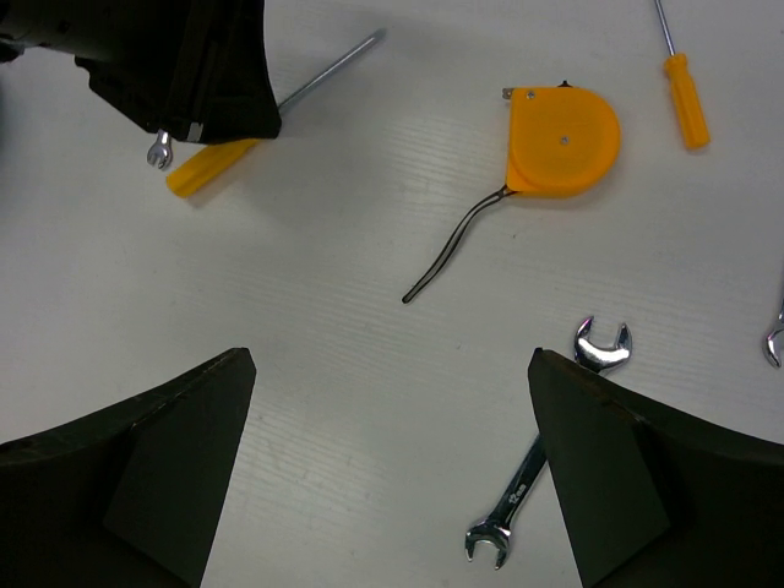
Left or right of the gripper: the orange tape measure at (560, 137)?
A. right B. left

A

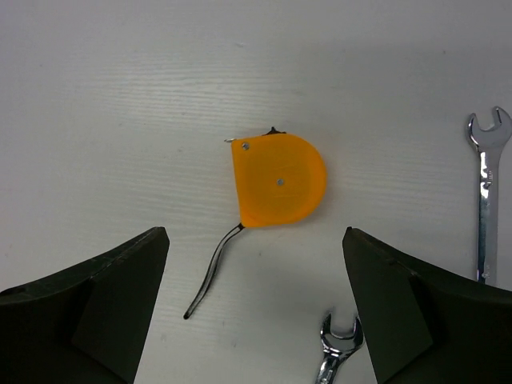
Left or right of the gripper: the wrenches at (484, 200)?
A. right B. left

A

